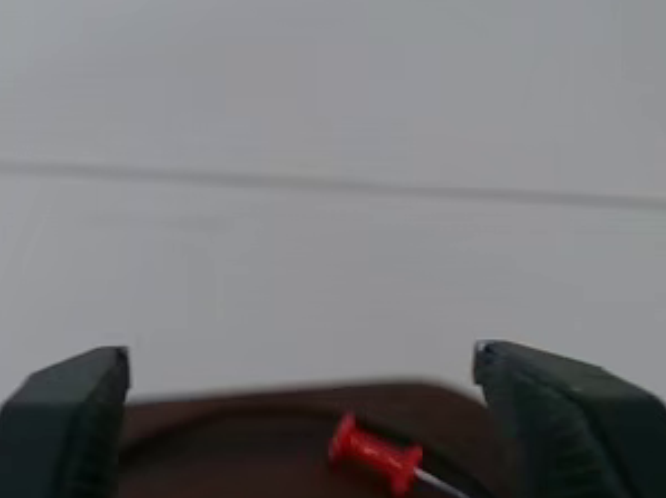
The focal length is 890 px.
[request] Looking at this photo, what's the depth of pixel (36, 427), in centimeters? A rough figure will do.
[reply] 7
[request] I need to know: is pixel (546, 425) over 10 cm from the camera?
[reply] no
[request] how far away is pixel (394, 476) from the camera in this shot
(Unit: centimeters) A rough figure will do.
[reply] 14
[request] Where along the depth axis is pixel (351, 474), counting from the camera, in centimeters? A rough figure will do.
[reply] 14
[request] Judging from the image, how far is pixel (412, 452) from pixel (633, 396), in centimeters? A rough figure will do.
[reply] 7
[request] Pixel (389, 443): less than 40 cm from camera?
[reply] yes
